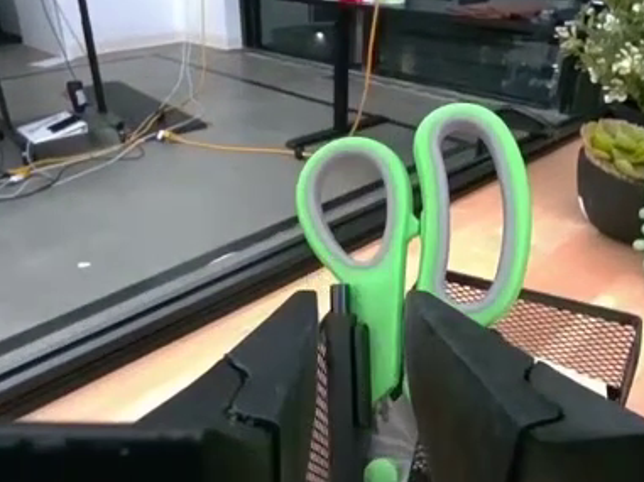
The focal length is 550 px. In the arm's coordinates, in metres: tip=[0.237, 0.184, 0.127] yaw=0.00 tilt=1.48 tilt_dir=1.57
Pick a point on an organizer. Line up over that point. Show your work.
Organizer: pixel (553, 332)
Going straight down, the gripper lands: below the image
Gap right in the image: about 0.111 m
Gap up in the image: about 0.134 m
Image right, in the arm's axes = (cos(yaw), sin(yaw)) = (cos(0.00), sin(0.00)) = (1.000, 0.000)
Image up, in the arm's axes = (-sin(yaw), cos(yaw)) = (0.000, 1.000)
Move = gap right * image right + gap up * image up = 0.111 * (1.000, 0.000) + 0.134 * (0.000, 1.000) = (0.111, 0.134) m
New position = tip + move = (0.237, 0.184) + (0.111, 0.134) = (0.348, 0.318) m
Distance to move = sqrt(0.111^2 + 0.134^2) = 0.174 m
Already lined up (within 0.02 m)? 0.174 >= 0.02, so no
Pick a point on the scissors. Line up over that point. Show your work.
Scissors: pixel (411, 229)
Going straight down, the gripper lands: below the image
Gap right in the image: about 0.021 m
Gap up in the image: about 0.068 m
Image right, in the arm's axes = (cos(yaw), sin(yaw)) = (cos(0.00), sin(0.00)) = (1.000, 0.000)
Image up, in the arm's axes = (-sin(yaw), cos(yaw)) = (0.000, 1.000)
Move = gap right * image right + gap up * image up = 0.021 * (1.000, 0.000) + 0.068 * (0.000, 1.000) = (0.021, 0.068) m
New position = tip + move = (0.237, 0.184) + (0.021, 0.068) = (0.258, 0.252) m
Distance to move = sqrt(0.021^2 + 0.068^2) = 0.071 m
Already lined up (within 0.02 m)? 0.071 >= 0.02, so no
